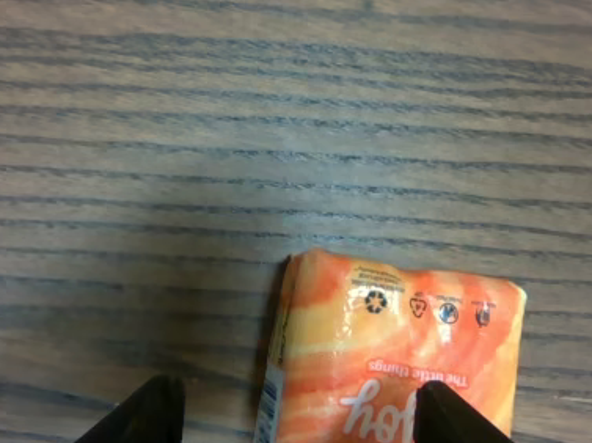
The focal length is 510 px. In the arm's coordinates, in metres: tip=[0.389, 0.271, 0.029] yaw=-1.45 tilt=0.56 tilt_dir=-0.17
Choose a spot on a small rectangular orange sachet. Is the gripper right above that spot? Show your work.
Small rectangular orange sachet: pixel (387, 329)
Where the gripper would land: (296, 395)
Error right in the picture ≈ 0.019 m
Error up in the picture ≈ 0.013 m
Picture right, in the arm's axes = (cos(yaw), sin(yaw)) = (cos(-1.45), sin(-1.45)) = (0.121, -0.993)
Picture up, in the arm's axes = (-sin(yaw), cos(yaw)) = (0.993, 0.121)
Move = error right * picture right + error up * picture up = 0.019 * (0.121, -0.993) + 0.013 * (0.993, 0.121) = (0.015, -0.017) m
Target = tip + move = (0.389, 0.271) + (0.015, -0.017) = (0.404, 0.254) m
Length of the move = sqrt(0.015^2 + (-0.017)^2) = 0.023 m
Lined up (within 0.02 m)? 0.023 >= 0.02, so no
